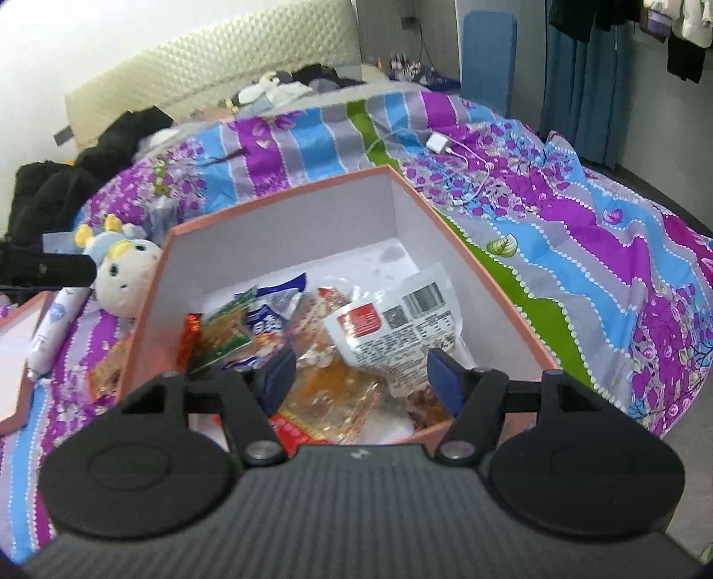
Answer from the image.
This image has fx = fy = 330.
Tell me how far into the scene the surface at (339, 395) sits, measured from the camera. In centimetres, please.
Approximately 26.6 cm.
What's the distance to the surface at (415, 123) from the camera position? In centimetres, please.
Approximately 72.2 cm.
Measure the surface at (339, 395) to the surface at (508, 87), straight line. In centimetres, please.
Approximately 161.7 cm.
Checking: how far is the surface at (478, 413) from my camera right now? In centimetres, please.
Approximately 6.9 cm.
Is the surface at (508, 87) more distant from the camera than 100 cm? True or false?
True.
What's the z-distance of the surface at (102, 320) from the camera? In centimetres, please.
Approximately 44.3 cm.
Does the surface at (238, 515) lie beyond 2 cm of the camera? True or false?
True.
